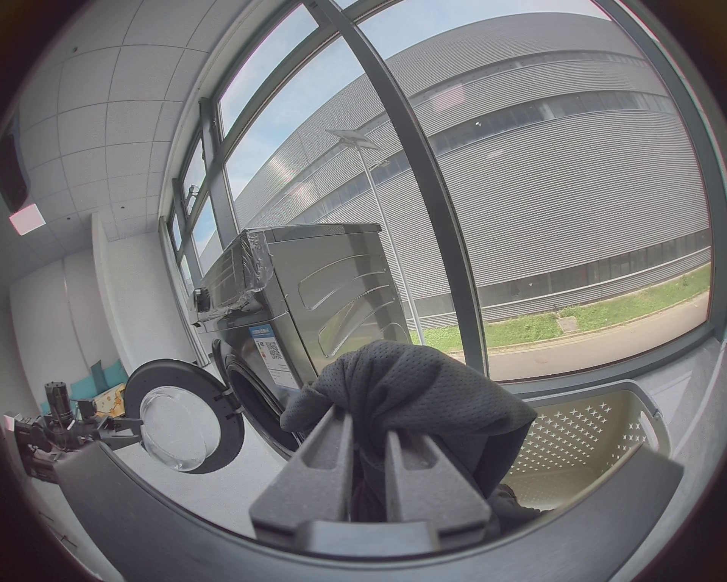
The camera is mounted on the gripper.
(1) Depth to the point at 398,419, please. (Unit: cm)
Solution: That's 6.6 centimeters.
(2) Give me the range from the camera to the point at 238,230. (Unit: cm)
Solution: 141.1 centimeters.
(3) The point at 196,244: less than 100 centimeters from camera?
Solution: No.
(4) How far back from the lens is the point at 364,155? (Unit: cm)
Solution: It's 73.2 centimeters away.
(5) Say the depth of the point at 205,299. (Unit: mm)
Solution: 349 millimeters, roughly.
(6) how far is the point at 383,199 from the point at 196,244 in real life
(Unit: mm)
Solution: Estimated: 2737 millimeters.
